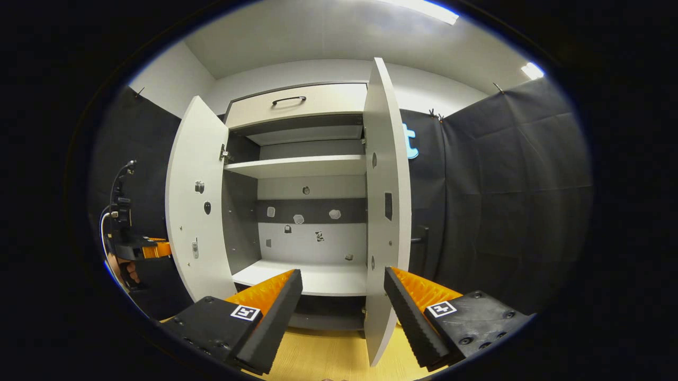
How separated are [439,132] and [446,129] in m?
0.06

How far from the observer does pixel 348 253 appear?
74.7cm

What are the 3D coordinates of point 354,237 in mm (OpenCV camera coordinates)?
(64, 224, 752)

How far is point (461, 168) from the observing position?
0.86 metres

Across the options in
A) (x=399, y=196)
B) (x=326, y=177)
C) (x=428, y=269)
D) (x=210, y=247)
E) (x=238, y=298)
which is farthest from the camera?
(x=428, y=269)

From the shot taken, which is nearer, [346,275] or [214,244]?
[214,244]

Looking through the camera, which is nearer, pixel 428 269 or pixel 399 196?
pixel 399 196

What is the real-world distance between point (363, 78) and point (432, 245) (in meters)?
1.55

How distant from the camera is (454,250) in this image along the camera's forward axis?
854 mm

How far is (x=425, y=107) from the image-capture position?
1.07 m

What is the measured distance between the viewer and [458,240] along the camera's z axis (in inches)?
33.10

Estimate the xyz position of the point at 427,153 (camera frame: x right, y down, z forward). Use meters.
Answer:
(0.583, -0.315, 1.003)

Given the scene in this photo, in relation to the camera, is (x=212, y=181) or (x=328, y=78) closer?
(x=212, y=181)

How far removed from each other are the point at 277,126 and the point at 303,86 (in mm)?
193

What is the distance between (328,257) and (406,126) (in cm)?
104.0

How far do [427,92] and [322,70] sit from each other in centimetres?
93.8

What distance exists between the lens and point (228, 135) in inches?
18.82

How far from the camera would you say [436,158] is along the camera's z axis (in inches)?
39.48

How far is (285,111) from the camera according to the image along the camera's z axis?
46.8cm

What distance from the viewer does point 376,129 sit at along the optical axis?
0.952 feet

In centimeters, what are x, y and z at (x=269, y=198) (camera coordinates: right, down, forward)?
(-33.0, 2.1, 75.2)

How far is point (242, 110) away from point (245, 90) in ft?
3.34

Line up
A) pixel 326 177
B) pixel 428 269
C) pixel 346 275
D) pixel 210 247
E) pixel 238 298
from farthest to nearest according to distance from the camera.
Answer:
pixel 428 269
pixel 326 177
pixel 346 275
pixel 210 247
pixel 238 298
